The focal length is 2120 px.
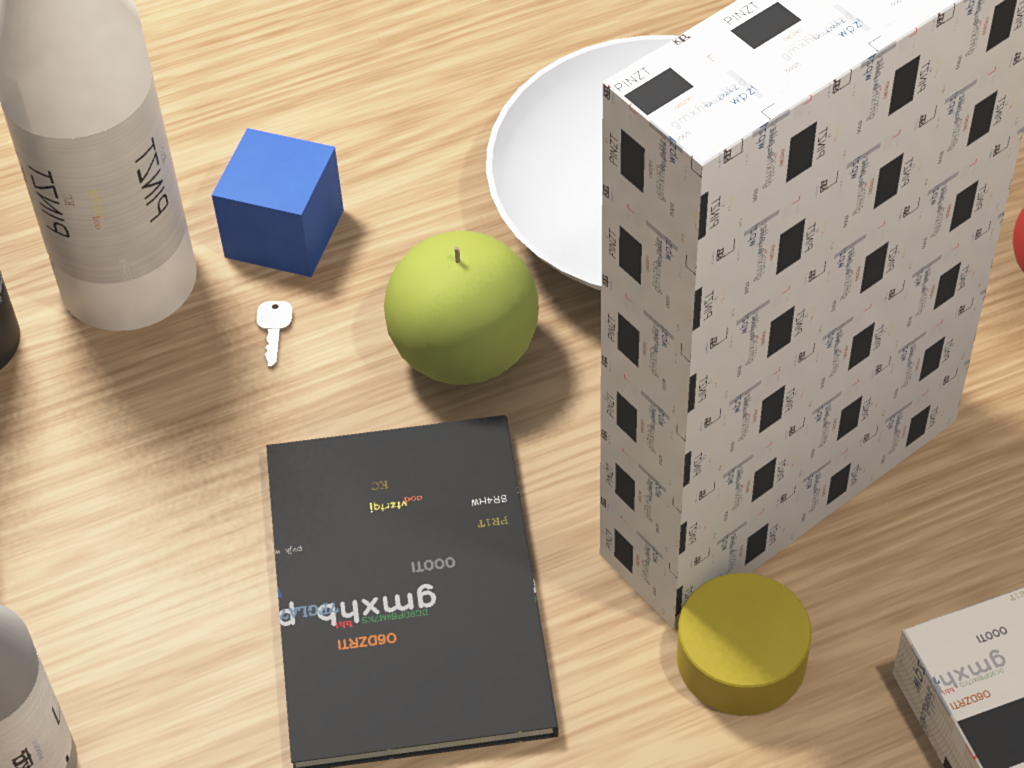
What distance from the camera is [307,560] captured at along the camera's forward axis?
1047mm

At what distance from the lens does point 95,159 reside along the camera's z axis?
1.047 meters

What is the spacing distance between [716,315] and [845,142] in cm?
8.5

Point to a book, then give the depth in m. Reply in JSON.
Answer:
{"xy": [406, 595], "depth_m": 1.033}

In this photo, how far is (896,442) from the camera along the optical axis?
3.488 ft

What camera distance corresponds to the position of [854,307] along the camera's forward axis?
36.59 inches

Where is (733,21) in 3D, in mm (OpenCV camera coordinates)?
(85, -138, 812)

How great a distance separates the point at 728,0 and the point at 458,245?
12.18 inches

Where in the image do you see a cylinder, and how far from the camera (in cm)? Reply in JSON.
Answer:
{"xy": [743, 643], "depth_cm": 99.1}

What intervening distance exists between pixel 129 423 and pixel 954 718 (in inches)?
17.72

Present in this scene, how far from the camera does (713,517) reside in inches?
38.36

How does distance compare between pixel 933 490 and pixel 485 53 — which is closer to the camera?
pixel 933 490

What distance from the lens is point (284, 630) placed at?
1024 millimetres

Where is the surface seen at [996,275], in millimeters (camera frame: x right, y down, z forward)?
(264, -59, 1158)

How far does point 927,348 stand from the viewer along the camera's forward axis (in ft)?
3.321

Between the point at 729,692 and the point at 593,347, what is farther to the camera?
the point at 593,347

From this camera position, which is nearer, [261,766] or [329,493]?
[261,766]

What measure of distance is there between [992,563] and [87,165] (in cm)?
48.8

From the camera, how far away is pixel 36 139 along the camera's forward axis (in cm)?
103.8
